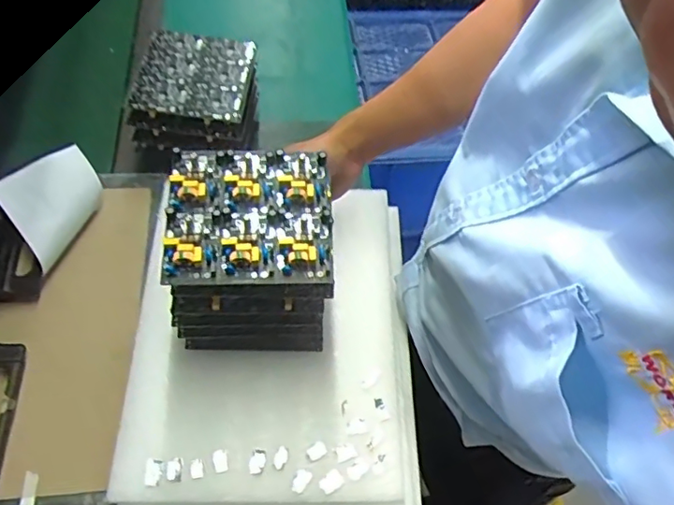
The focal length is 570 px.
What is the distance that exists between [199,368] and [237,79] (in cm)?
34.5

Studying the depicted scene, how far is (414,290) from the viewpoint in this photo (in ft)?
1.939

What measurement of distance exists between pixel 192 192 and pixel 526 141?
281mm

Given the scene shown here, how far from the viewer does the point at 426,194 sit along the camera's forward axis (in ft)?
2.431

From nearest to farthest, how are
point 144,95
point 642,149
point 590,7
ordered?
point 642,149
point 590,7
point 144,95

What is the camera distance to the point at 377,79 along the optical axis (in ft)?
3.744

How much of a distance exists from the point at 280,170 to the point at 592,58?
30.5 centimetres

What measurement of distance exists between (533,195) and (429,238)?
0.139 metres

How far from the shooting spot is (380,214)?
0.734 meters

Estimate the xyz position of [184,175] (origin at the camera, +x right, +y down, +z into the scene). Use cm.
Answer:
(-13.2, -6.7, 49.8)

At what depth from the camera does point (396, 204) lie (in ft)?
2.396

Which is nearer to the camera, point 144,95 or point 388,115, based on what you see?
point 388,115

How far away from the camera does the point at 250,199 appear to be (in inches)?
19.70

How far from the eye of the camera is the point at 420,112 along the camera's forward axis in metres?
0.570

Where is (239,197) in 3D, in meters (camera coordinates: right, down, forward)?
(-0.085, -0.047, 0.498)

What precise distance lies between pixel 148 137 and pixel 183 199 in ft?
0.760

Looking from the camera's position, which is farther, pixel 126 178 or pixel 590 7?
pixel 126 178

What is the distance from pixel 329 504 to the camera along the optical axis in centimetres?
52.5

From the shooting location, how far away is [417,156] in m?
0.706

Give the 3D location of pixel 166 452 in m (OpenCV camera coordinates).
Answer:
(-0.156, 0.182, 0.524)

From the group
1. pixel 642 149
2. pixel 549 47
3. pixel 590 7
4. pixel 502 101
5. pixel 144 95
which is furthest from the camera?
pixel 144 95

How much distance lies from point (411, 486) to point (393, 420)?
6.2cm

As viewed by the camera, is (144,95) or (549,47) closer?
(549,47)
